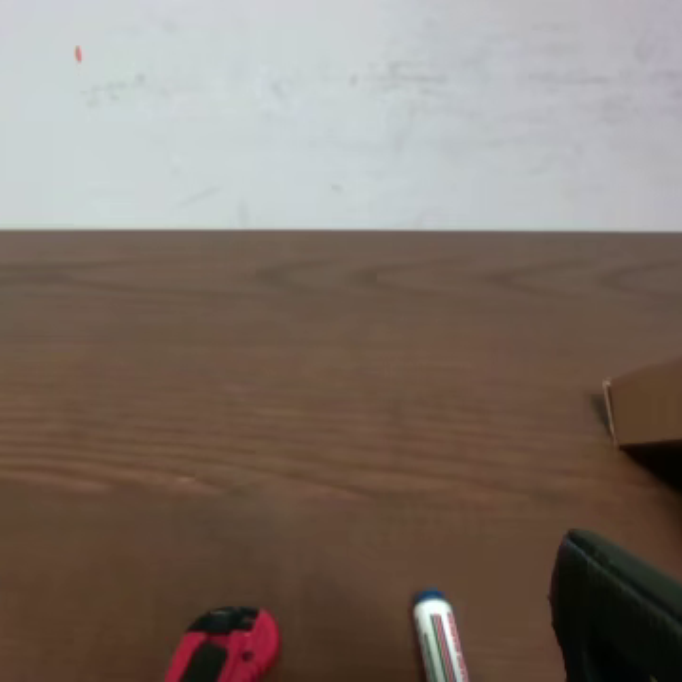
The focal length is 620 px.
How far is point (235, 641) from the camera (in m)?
0.245
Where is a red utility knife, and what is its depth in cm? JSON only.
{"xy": [228, 646], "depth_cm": 24.2}
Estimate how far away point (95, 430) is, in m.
0.368
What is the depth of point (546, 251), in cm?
55.9
